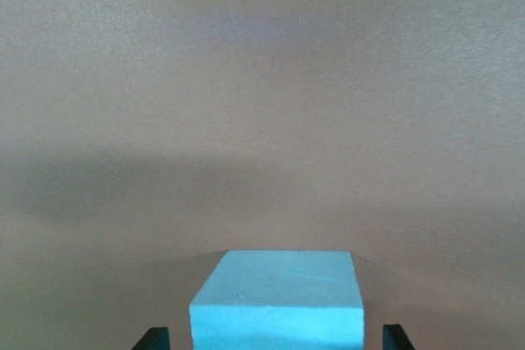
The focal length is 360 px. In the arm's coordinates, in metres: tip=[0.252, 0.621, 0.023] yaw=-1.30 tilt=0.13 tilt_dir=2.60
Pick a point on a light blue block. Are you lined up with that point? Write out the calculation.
Light blue block: pixel (277, 315)
Where the gripper would land: (277, 329)
Error right in the image ≈ 0.005 m
Error up in the image ≈ 0.027 m
Image right, in the arm's axes = (cos(yaw), sin(yaw)) = (cos(-1.30), sin(-1.30)) = (0.267, -0.964)
Image up, in the arm's axes = (-sin(yaw), cos(yaw)) = (0.964, 0.267)
Move = error right · image right + error up · image up = 0.005 · (0.267, -0.964) + 0.027 · (0.964, 0.267) = (0.027, 0.002) m
Goal = tip + move = (0.252, 0.621) + (0.027, 0.002) = (0.279, 0.623) m
Length of the move = √(0.027² + 0.002²) = 0.027 m
Lined up (within 0.02 m)? 0.027 ≥ 0.02, so no
